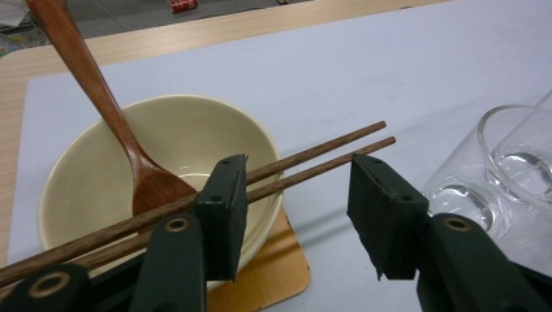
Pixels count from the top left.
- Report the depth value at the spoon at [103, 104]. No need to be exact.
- It's roughly 162 mm from the lens.
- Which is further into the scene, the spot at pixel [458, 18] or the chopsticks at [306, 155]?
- Farther: the spot at pixel [458, 18]
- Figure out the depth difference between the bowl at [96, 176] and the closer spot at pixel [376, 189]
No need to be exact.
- That's about 87 mm.
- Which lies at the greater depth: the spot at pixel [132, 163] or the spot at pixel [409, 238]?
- I'd go with the spot at pixel [132, 163].
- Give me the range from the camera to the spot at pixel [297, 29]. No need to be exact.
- Its depth is about 350 mm.
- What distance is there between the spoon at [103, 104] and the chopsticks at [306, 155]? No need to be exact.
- Around 120 mm.
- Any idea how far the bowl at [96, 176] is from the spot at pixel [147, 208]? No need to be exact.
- About 37 mm apart.
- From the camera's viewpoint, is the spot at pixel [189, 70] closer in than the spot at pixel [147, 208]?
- No
